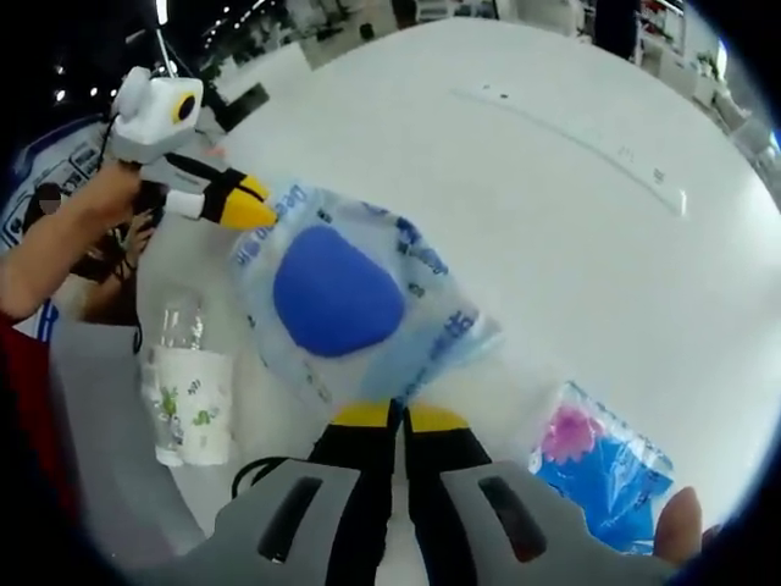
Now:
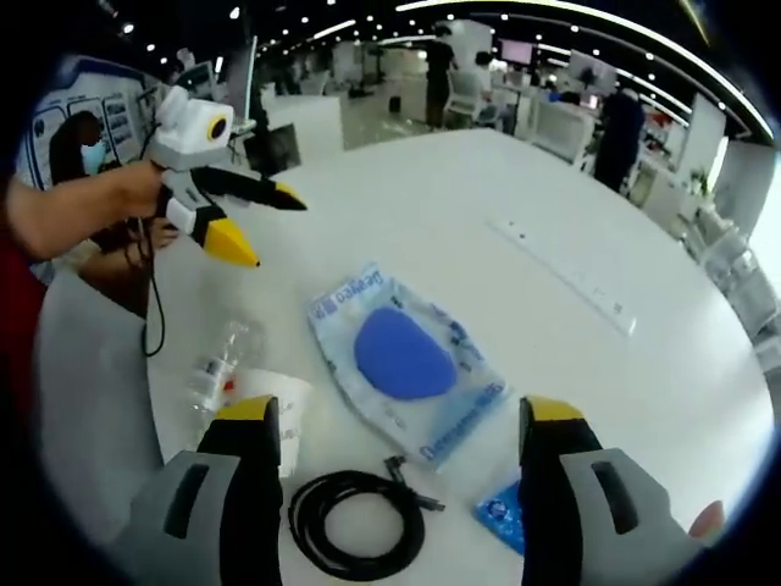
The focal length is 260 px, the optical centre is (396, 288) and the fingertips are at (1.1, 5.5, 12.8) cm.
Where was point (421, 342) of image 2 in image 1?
[353, 265]
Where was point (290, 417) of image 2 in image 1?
[200, 396]
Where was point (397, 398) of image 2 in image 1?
[324, 356]
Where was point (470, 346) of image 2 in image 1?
[424, 251]
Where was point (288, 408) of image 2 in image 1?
[194, 387]
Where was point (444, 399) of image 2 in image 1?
[386, 348]
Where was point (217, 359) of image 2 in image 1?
[156, 346]
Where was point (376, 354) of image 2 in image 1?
[298, 297]
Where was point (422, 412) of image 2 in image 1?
[354, 372]
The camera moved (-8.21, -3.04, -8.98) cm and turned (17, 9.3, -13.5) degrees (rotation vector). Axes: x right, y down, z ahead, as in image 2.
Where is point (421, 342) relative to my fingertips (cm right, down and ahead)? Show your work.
Same point in image 1: (353, 265)
Lens distortion: small
Corrected for the turn = (353, 265) rotated by (-17, -9.3, 13.5) degrees = (305, 328)
Shift in x = 305 − 421 = -116 px
Pixels from centre = 305 − 396 = -91 px
Depth = (focal length × move right − pixels from centre × move ahead) ÷ shift = (260 × (-8.21) − (-91) × (-8.98)) ÷ (-116) = (-2134.6 − 817.18) ÷ (-116) = -2951.78 ÷ (-116) = 25.4 cm
Right of the camera = (x − centre x) × depth ÷ focal length = (421 − 396) × 25.4 ÷ 260 = 2.4 cm
Down from the camera = (y − centre y) × depth ÷ focal length = (342 − 288) × 25.4 ÷ 260 = 5.3 cm
Offset = (right, down, depth) − fingertips = (2.4, 5.3, 25.4) − (1.1, 5.5, 12.8) = (1.3, -0.2, 12.6) cm
Would closing now pinch that exact spot? no
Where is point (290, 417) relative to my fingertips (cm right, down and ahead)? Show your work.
Same point in image 1: (200, 396)
Lens distortion: too large to triangulate
Estimated depth ≈ 16.8 cm
Right of the camera ≈ -8.0 cm
Down from the camera ≈ 9.8 cm
Offset = (right, down, depth) − fingertips = (-8.0, 9.8, 16.8) − (1.1, 5.5, 12.8) = (-9.1, 4.3, 4.0) cm
Would closing now pinch that exact spot? no
